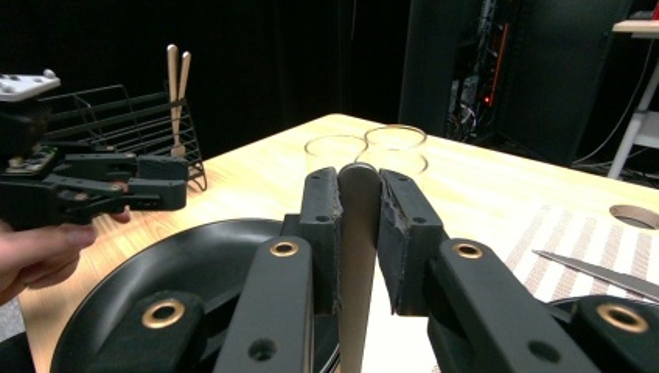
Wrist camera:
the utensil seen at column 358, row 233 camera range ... 4 in
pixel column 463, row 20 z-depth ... 57 in
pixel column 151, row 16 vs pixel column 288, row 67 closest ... Pixel column 151, row 16
